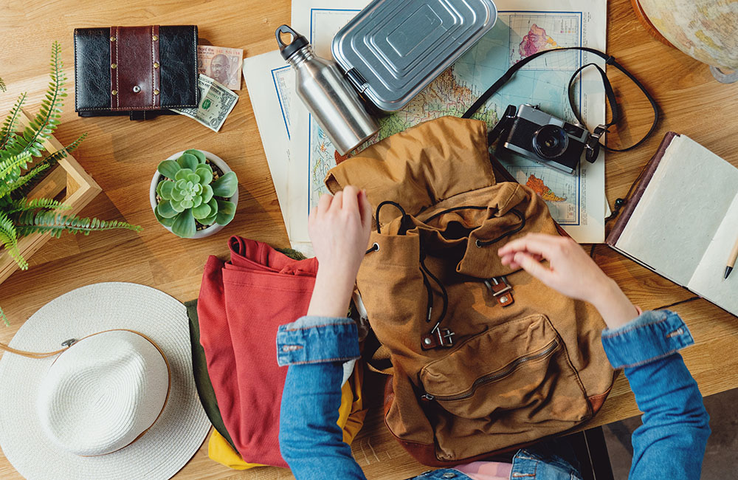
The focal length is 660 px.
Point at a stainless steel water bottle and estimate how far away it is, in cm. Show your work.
Position in the image: (327, 94)
Endpoints: (280, 26), (361, 143)
Span in pixels = √((361 − 280)² + (143 − 26)²) = 142 px
Physical span ≈ 19.8 cm
Distance = focal length × physical span / span in pixels = 660 × 19.8 / 142 = 92.0 cm
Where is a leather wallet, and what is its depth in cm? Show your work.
Position in the image: (135, 69)
Endpoints: (74, 75), (195, 65)
Span in pixels = √((195 − 74)² + (75 − 65)²) = 121 px
Physical span ≈ 17.3 cm
Distance = focal length × physical span / span in pixels = 660 × 17.3 / 121 = 94.4 cm
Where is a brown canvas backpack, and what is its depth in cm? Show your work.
Position in the image: (467, 300)
Endpoints: (405, 131), (520, 444)
Span in pixels = √((520 − 405)² + (444 − 131)²) = 333 px
Physical span ≈ 45.2 cm
Distance = focal length × physical span / span in pixels = 660 × 45.2 / 333 = 89.6 cm
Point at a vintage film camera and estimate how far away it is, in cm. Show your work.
Position in the image: (546, 138)
Endpoints: (499, 122), (597, 155)
Span in pixels = √((597 − 499)² + (155 − 122)²) = 103 px
Physical span ≈ 15.1 cm
Distance = focal length × physical span / span in pixels = 660 × 15.1 / 103 = 96.8 cm
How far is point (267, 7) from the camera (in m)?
0.968
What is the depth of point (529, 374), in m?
0.880
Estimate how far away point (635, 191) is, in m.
0.955
